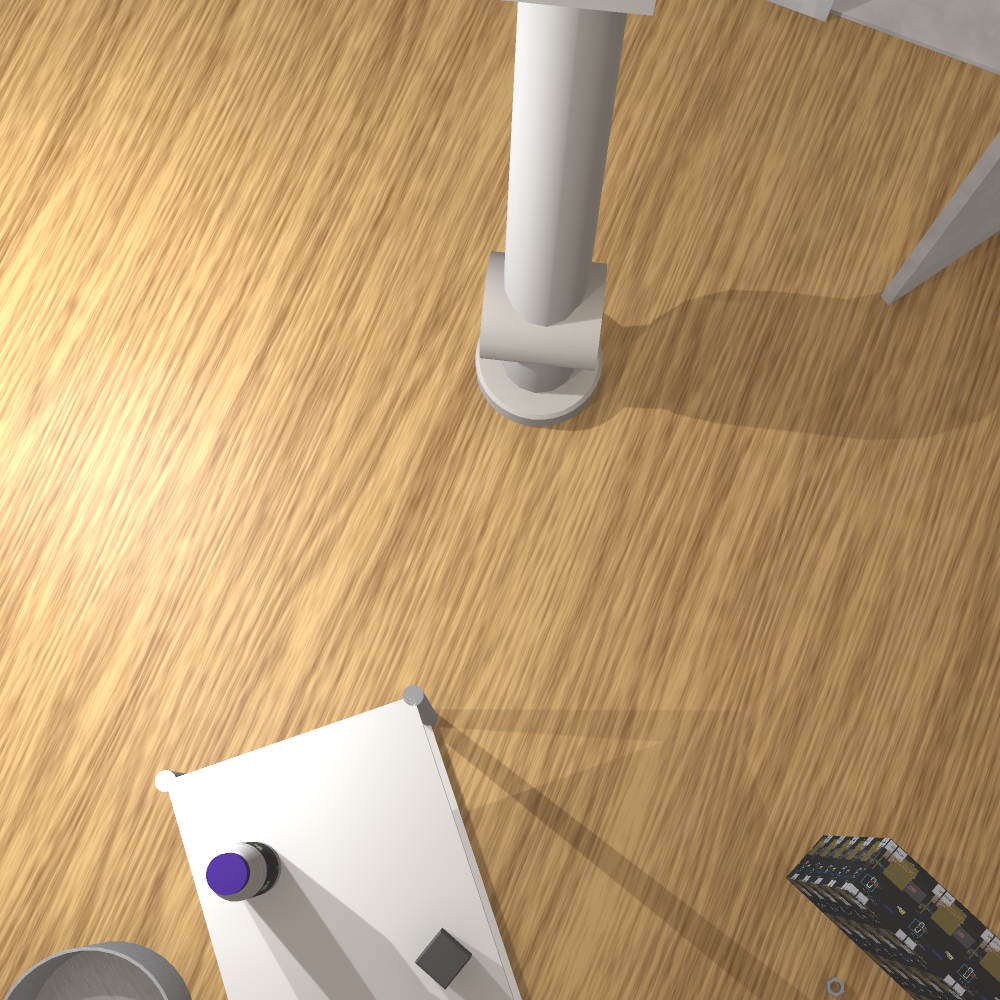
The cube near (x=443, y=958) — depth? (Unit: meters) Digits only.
1.10
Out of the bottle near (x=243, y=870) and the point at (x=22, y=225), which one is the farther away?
point at (x=22, y=225)
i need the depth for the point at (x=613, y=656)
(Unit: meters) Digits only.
1.45
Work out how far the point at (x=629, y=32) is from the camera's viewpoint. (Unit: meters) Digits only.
1.61
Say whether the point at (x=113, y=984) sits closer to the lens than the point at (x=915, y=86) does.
Yes.
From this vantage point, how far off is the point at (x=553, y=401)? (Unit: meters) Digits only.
1.47
